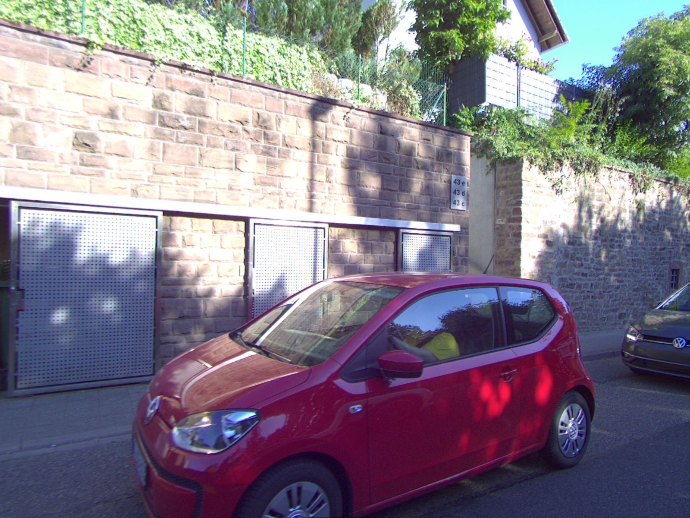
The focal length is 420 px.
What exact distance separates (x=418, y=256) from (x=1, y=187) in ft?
18.9

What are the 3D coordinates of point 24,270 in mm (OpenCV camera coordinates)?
(-3436, 117, 4455)

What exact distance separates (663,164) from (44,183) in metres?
15.7

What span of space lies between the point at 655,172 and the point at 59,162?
526 inches

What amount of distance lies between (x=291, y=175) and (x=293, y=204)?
1.36ft

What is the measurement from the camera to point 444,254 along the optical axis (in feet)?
25.4

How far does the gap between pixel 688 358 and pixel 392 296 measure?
5.03 m

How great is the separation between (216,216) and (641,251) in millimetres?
11133

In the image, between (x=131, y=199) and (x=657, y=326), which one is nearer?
(x=131, y=199)

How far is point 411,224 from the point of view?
7364 mm

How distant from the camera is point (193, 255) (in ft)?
18.0

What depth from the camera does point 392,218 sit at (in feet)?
23.2

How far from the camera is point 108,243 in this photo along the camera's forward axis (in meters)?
4.88

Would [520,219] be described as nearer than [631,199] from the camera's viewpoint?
Yes

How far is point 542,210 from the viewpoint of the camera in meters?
9.28

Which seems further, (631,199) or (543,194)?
(631,199)

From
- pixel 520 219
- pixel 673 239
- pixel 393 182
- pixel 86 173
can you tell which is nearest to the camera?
pixel 86 173

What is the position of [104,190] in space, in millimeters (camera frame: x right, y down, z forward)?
(-2860, -785, 4965)

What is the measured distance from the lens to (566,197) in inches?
375

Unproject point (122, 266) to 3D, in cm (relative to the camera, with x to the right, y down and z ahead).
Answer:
(-264, 8, 496)

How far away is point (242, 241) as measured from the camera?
229 inches

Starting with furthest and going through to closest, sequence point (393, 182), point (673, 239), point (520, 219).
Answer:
point (673, 239), point (520, 219), point (393, 182)

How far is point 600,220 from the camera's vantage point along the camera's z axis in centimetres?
1033
